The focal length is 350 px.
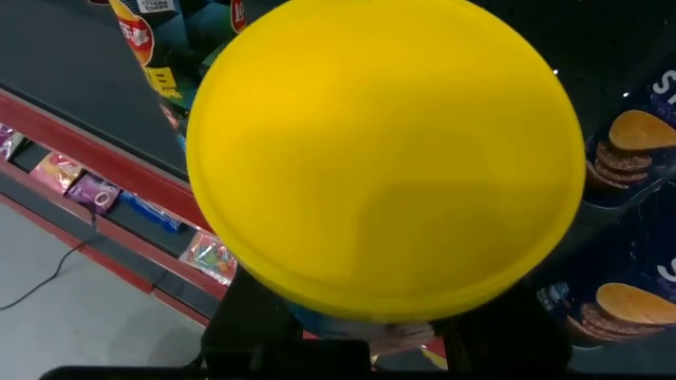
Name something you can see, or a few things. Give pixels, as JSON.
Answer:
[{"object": "yellow lid", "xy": [386, 158]}]

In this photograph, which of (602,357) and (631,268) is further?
(602,357)

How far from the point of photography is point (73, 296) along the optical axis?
42.96 inches

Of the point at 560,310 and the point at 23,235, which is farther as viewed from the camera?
the point at 23,235

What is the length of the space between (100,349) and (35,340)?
210 mm

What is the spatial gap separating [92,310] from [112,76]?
3.255 ft

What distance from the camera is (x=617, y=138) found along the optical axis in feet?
0.911

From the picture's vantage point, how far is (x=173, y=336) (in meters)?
1.035

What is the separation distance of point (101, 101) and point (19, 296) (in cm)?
114.5

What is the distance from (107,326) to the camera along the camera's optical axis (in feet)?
3.438

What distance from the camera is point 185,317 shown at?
1.060 meters

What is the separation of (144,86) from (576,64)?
47.7 centimetres

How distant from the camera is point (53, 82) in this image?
0.387m

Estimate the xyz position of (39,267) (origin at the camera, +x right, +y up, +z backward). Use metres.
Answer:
(-1.013, -0.256, -1.134)

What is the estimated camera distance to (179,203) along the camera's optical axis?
0.318 m

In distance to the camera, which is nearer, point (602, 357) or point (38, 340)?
point (602, 357)

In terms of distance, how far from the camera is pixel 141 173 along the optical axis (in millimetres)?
325

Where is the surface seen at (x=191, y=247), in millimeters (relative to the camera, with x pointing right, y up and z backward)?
(-298, -112, -681)
